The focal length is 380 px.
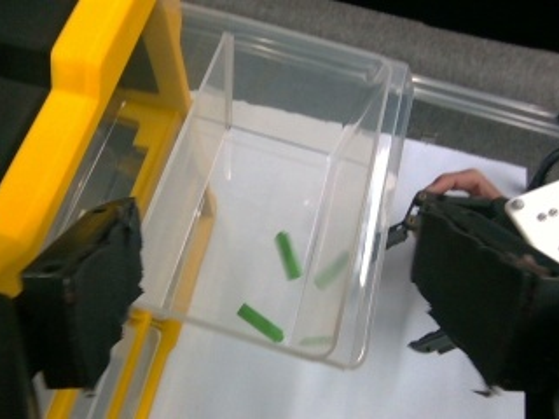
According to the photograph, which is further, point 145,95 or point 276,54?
point 145,95

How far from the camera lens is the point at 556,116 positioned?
1320mm

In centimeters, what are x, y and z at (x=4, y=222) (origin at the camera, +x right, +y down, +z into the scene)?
(-8.0, 0.4, 10.2)

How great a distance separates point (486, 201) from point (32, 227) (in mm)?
312

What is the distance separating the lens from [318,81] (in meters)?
0.169

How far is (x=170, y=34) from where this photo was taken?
169 mm

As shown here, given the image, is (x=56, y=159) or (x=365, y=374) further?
(x=365, y=374)

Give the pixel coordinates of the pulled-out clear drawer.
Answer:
(360,175)

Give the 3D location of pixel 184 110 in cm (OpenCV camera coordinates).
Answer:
(-5.8, -6.0, 22.5)

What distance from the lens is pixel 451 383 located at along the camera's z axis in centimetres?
39.8

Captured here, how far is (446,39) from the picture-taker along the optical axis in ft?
4.577

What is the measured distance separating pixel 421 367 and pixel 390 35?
4.167 feet

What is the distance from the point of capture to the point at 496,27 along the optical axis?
1.251 meters

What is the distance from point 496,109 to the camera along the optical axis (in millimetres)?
1307

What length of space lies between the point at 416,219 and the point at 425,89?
1.126 metres

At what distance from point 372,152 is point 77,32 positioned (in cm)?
11.0

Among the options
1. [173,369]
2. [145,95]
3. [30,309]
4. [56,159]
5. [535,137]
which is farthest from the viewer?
[535,137]

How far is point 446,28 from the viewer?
4.168ft
